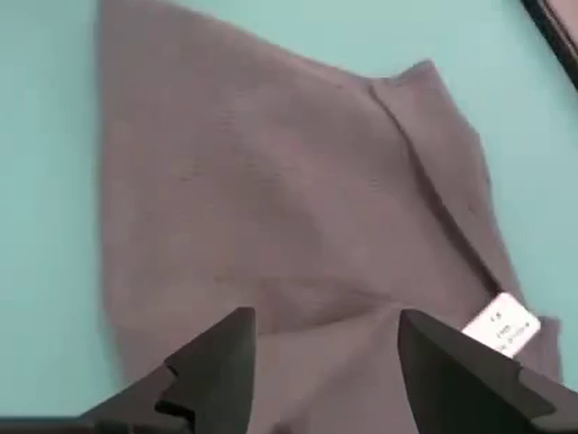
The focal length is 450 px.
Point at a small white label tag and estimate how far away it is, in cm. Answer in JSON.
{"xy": [503, 326], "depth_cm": 33.9}
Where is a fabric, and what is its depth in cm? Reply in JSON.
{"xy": [297, 205], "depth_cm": 34.2}
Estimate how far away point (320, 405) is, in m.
0.288
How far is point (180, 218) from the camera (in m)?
0.319
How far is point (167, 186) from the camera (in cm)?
32.4
